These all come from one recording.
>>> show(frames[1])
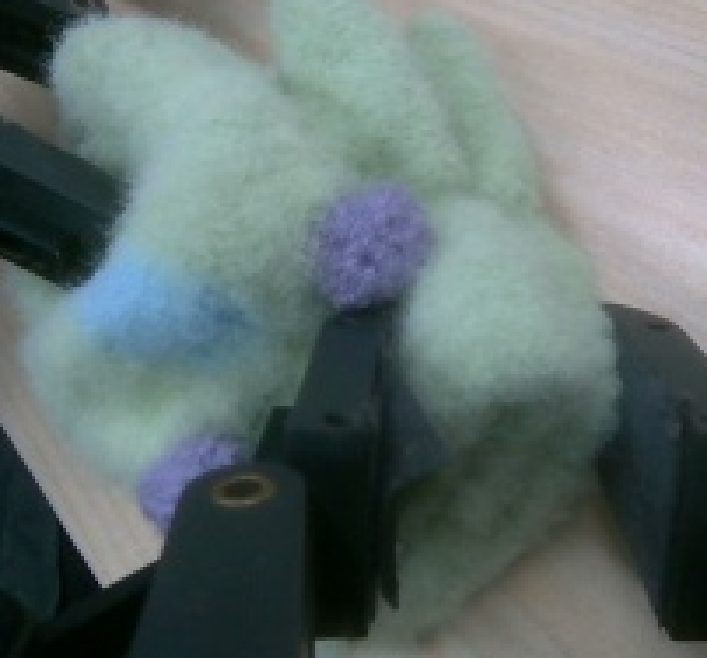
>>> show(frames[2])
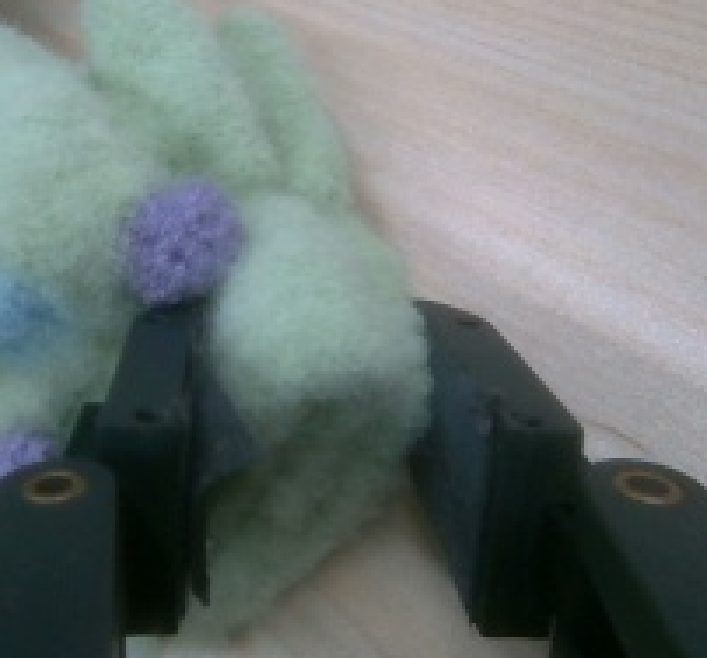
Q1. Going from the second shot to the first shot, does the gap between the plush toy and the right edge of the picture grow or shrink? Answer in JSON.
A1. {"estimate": "shrink"}

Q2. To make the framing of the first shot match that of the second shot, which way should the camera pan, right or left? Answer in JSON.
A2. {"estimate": "right"}

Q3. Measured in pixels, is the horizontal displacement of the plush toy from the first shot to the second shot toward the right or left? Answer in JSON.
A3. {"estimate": "left"}

